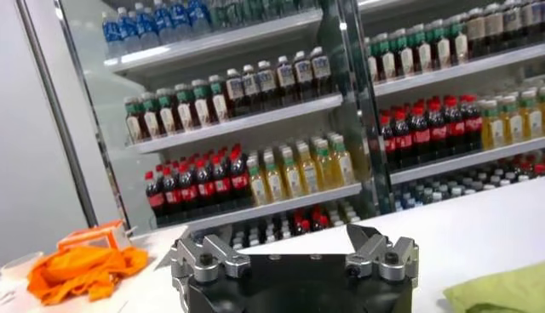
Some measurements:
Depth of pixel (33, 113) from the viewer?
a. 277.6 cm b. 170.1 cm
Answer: b
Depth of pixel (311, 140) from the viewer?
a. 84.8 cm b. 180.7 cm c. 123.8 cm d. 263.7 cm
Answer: c
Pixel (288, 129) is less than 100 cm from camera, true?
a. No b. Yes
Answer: a
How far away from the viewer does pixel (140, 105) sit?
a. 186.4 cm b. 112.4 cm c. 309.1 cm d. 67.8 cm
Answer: b
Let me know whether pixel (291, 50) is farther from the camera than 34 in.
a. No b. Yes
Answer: b
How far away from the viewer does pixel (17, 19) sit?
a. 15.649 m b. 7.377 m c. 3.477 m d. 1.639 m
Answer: d
